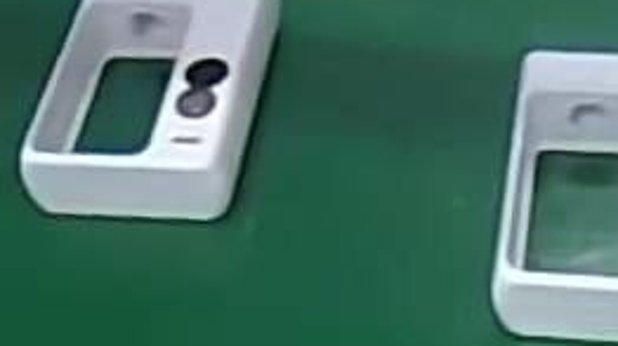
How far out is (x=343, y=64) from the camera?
0.515m

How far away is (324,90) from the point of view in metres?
0.511

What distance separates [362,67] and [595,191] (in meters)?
0.092

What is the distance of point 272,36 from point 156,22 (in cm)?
4.6

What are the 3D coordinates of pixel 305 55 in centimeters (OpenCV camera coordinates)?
(-0.1, -4.1, 52.4)

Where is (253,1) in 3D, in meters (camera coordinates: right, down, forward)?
(-0.019, -0.058, 0.508)

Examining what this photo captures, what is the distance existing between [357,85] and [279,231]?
0.056 metres

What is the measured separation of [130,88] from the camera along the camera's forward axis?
538 millimetres

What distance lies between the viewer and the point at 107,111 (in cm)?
53.3

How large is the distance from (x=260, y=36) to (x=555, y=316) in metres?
0.146

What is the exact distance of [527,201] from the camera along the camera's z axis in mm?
462

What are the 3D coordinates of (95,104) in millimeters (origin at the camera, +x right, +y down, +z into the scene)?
(-74, -24, 531)

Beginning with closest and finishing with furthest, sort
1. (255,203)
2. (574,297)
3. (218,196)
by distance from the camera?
(574,297)
(218,196)
(255,203)

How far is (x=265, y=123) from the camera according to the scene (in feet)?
1.672

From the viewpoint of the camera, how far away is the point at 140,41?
529 mm

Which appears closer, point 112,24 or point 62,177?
point 62,177

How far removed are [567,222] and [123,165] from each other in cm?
14.1

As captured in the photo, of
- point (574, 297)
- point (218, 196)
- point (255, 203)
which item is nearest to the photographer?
point (574, 297)

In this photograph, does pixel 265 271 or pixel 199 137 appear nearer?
pixel 199 137

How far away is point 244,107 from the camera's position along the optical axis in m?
0.482

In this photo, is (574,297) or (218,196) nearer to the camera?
(574,297)

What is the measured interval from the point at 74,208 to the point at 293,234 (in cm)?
7.8

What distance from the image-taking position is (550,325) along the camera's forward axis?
419mm
